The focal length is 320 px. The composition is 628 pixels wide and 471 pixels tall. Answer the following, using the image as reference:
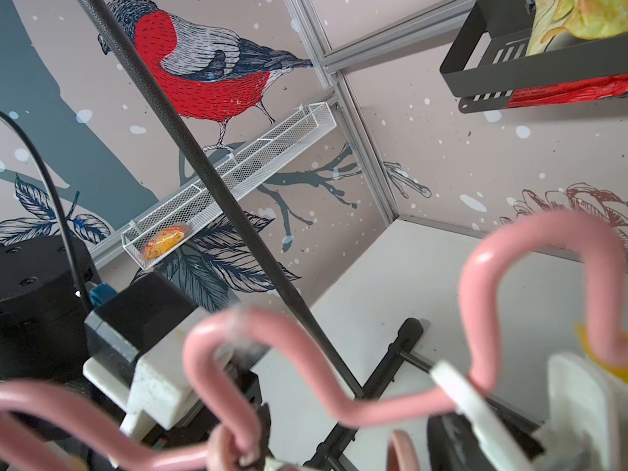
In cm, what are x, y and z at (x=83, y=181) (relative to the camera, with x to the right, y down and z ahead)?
(-39.2, -8.8, 59.7)

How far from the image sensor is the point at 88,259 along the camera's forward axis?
199 millimetres

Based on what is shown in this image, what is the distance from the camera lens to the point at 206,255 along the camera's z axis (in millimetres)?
722

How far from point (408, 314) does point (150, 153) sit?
0.570 m

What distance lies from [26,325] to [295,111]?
658 mm

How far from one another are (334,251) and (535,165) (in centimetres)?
50.6

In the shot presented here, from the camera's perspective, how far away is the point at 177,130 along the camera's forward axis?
30.7cm

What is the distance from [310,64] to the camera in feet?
2.461

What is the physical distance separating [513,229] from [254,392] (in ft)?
0.687

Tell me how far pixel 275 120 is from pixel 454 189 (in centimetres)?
43.3

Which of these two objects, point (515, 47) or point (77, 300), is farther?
point (515, 47)

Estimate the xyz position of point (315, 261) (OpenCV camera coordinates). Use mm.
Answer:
(9, 63, 860)

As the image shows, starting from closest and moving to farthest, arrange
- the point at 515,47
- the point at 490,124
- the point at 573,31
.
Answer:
the point at 573,31 → the point at 515,47 → the point at 490,124

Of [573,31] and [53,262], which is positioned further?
[573,31]

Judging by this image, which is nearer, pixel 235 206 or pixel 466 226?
pixel 235 206

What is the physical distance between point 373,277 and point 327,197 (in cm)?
23.0

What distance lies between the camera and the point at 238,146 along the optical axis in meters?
0.711

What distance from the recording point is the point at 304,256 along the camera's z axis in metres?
0.843

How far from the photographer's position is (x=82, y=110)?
0.578 metres

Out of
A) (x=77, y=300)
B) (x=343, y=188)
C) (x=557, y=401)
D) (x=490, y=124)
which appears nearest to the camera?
(x=557, y=401)

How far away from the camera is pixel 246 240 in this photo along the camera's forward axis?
0.366 m

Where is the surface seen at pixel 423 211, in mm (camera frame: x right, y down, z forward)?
(295, -61, 837)

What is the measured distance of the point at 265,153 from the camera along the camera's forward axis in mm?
670
